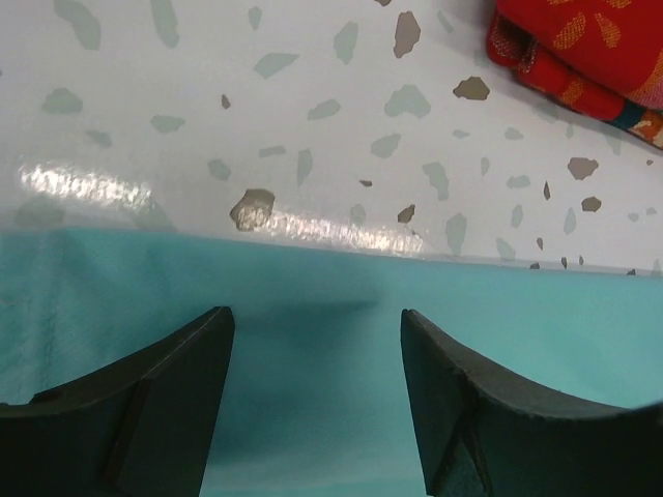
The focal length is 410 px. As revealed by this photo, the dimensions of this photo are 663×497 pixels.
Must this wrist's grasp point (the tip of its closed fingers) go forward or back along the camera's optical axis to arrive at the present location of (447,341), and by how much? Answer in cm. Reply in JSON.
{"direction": "back", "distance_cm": 3.9}

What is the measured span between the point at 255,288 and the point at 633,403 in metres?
0.22

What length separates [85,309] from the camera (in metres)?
0.14

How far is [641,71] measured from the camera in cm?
16.7

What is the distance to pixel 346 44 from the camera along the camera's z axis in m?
0.17

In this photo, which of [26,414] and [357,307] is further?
[357,307]

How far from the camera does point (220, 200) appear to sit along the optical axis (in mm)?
154

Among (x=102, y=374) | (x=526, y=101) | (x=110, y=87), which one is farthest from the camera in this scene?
(x=526, y=101)

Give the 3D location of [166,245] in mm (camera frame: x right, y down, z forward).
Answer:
(-63, -2, 147)

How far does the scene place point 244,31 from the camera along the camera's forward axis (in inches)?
6.04

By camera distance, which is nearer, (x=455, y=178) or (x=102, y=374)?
(x=102, y=374)

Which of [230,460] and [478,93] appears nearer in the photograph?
[230,460]

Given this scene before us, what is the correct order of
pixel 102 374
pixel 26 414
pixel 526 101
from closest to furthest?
pixel 26 414 < pixel 102 374 < pixel 526 101

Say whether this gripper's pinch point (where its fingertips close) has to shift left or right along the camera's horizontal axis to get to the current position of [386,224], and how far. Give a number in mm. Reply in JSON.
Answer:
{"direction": "right", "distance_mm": 29}

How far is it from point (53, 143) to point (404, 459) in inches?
7.38

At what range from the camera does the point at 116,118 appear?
0.14m

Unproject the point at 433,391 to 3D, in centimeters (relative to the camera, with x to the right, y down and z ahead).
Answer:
(2.4, 3.5, 10.1)

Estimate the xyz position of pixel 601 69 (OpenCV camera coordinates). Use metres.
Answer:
(0.109, -0.076, 0.166)

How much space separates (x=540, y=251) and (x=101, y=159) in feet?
0.65

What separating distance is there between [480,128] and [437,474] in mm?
151

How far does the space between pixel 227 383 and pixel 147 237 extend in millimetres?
62

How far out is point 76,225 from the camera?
140 millimetres

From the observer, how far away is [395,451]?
0.18 m

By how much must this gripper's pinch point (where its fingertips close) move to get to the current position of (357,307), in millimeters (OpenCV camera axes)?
(17, -1, 25)

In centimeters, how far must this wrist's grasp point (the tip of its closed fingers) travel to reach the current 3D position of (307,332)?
2.0

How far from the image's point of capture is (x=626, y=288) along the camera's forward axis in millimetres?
220
